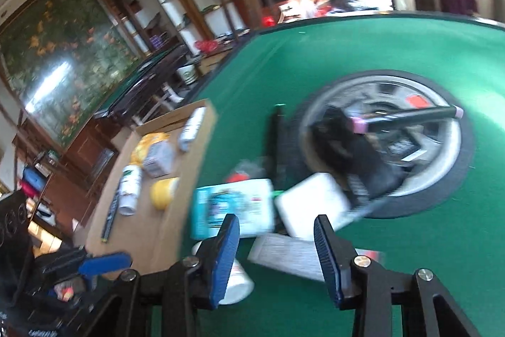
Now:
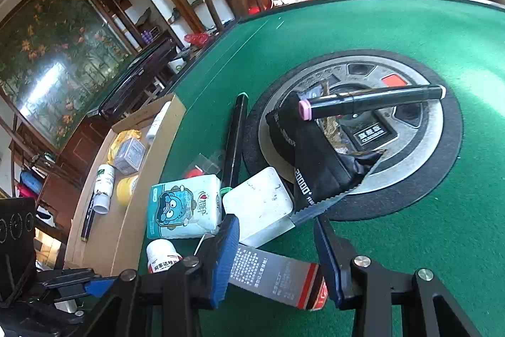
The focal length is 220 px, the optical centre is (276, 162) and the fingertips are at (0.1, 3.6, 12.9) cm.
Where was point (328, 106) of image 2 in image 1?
[376, 122]
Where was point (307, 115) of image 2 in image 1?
[361, 128]
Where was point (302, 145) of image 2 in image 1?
[356, 154]
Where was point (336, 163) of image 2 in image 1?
[384, 170]
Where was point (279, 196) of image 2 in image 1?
[335, 197]
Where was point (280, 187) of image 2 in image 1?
[336, 190]
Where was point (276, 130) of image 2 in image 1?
[321, 140]
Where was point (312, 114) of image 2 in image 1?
[366, 129]
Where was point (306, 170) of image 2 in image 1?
[362, 175]
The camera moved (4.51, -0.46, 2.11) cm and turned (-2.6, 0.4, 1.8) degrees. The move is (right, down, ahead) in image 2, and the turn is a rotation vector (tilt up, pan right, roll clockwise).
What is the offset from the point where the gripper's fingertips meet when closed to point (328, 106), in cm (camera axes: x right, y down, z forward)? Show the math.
Match in image 1: (376, 122)
Lens distortion: too large to triangulate
Depth by eye ≈ 14.9 cm
Right of the camera ≈ 3.7 cm
Down from the camera ≈ -4.0 cm
From the fingertips = (right, down, depth) - fingertips = (3.7, -4.0, 14.9) - (0.1, 3.6, 12.9) = (3.6, -7.6, 2.0) cm
Between the fingers? no
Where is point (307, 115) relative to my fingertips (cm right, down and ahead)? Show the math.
Match in image 1: (361, 128)
Lens distortion: too large to triangulate
Depth by eye ≈ 14.8 cm
Right of the camera ≈ 2.2 cm
Down from the camera ≈ -3.3 cm
From the fingertips = (right, down, depth) - fingertips = (2.2, -3.3, 14.8) - (0.1, 3.6, 12.9) = (2.1, -6.9, 1.9) cm
Between the fingers? no
